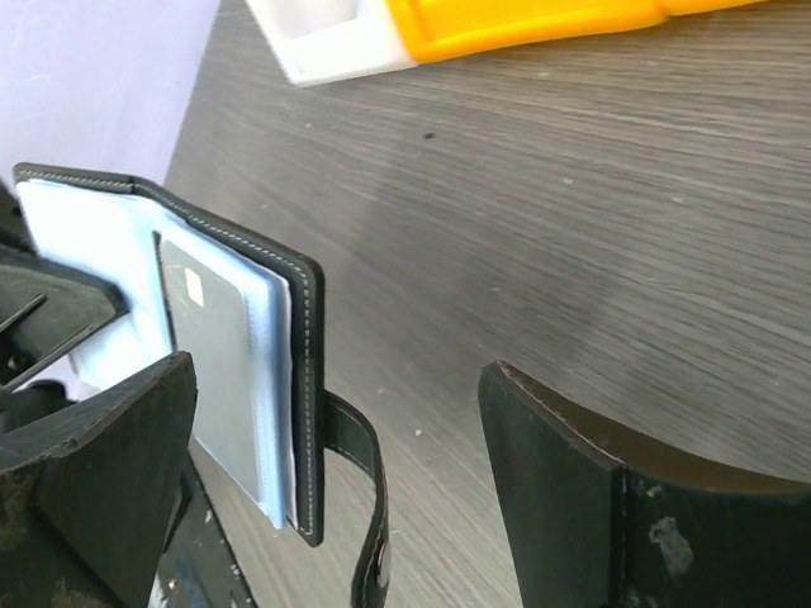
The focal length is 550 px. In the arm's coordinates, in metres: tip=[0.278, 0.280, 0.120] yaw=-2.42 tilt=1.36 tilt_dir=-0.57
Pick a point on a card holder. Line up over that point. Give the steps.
Card holder: pixel (331, 427)
Spot straight below the gripper: (336, 367)
Offset right in the image ≈ -0.013 m
Offset up in the image ≈ -0.015 m
Image right, in the arm's axes = (cos(yaw), sin(yaw)) = (cos(-2.42), sin(-2.42)) = (-0.751, -0.661)
Image up, in the arm's axes = (-sin(yaw), cos(yaw)) = (0.661, -0.751)
Move = offset right × image right + offset up × image up = -0.013 × (-0.751, -0.661) + (-0.015) × (0.661, -0.751) = (0.000, 0.020) m
Target = tip + move = (0.278, 0.280) + (0.000, 0.020) = (0.278, 0.300) m
Length of the move = √(0.000² + 0.020²) = 0.02000 m
Lined up before the move (within 0.02 m)? 0.02000 ≥ 0.02, so no
